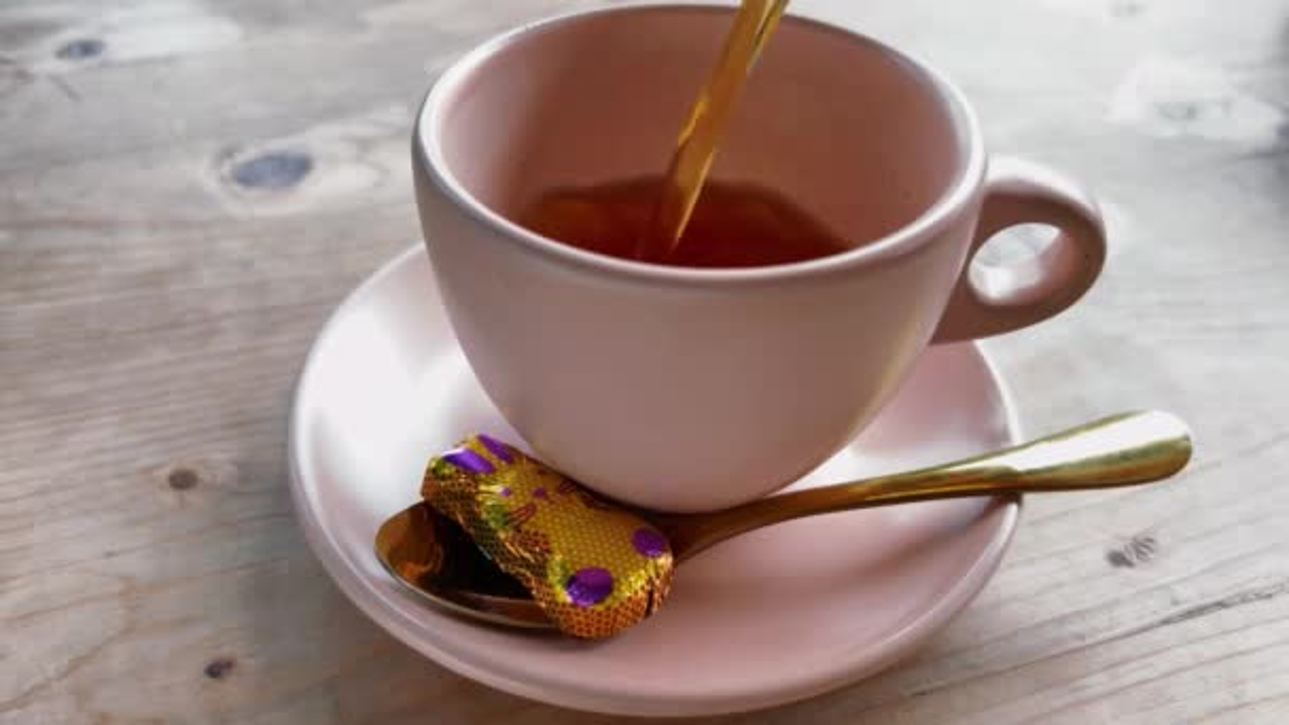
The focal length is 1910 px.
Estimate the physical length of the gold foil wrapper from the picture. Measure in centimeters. 4.5
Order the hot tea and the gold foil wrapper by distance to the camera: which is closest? gold foil wrapper
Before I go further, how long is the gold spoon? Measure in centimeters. 14.5
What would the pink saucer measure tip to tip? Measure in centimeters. 12.3
